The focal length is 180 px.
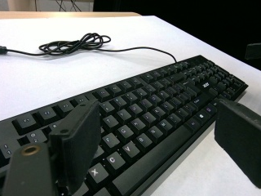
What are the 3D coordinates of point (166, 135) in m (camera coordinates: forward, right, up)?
(0.201, 0.042, -0.043)

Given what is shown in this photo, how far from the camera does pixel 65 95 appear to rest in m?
0.238

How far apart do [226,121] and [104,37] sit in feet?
1.203

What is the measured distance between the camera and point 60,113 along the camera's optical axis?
18.8 cm

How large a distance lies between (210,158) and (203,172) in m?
0.026

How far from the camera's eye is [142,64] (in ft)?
1.141

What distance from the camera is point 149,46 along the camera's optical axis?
0.422m

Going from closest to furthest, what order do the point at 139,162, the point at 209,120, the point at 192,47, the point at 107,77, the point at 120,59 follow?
the point at 139,162 → the point at 209,120 → the point at 107,77 → the point at 120,59 → the point at 192,47

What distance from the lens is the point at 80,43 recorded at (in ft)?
1.068

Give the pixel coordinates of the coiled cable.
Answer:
(73, 44)

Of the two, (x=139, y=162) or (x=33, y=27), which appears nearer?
(x=139, y=162)

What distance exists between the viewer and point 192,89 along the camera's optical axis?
280mm

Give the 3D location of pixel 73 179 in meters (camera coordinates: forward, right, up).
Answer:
(0.069, -0.022, -0.031)

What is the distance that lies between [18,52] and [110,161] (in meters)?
0.226

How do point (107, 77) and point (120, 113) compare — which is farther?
point (107, 77)

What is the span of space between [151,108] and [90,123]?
0.488 ft

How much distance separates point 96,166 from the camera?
0.498ft

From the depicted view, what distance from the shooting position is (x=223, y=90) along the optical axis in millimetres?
310
